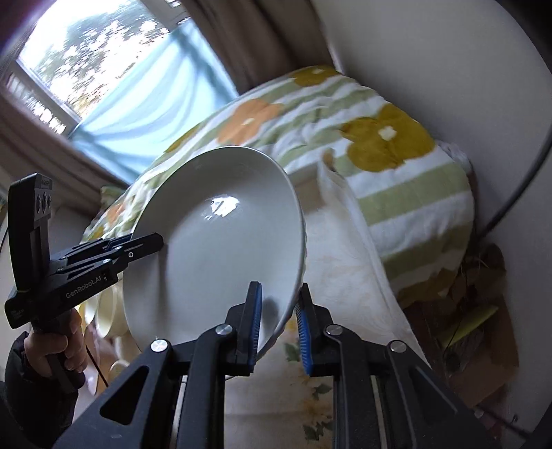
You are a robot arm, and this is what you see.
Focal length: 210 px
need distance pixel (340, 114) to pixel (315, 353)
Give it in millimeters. Approx. 655 mm
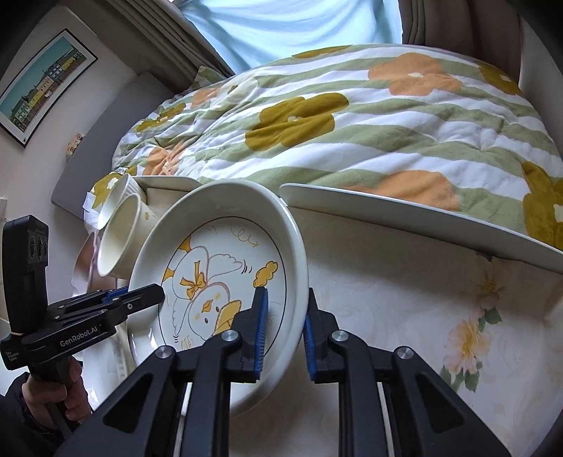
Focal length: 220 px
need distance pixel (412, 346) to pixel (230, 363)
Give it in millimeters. Approx. 101 mm
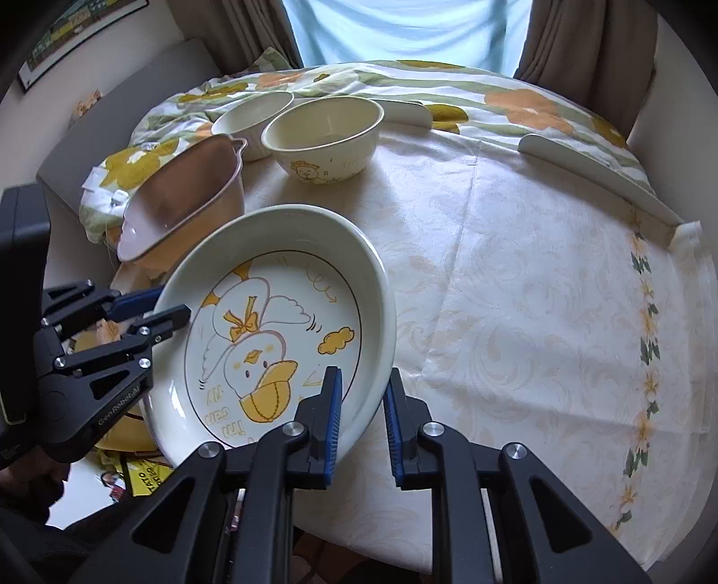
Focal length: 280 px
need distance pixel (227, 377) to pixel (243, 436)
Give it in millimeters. Approx. 40 mm
